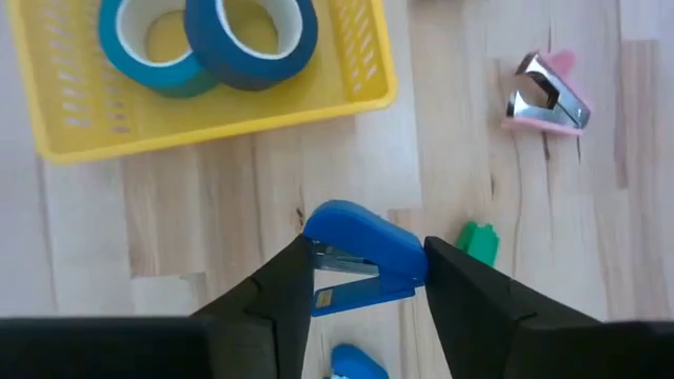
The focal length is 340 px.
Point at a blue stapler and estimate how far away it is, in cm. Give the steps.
Pixel: (361, 245)
Opposite edges: (360, 207), (372, 304)
Span in the image = √((372 - 360)² + (304 - 207)²) = 98 px
Real span ≈ 3.0 cm
Distance = focal length · real span / span in the image = 340 · 3.0 / 98 = 10.4 cm
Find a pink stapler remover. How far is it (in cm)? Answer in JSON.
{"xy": [560, 119], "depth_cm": 19.2}
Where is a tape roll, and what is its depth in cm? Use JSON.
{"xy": [176, 78], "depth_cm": 17.2}
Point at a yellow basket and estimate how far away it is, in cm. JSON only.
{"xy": [103, 119], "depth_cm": 17.1}
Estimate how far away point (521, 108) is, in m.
0.186
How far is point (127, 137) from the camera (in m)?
0.187
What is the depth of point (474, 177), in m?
0.203
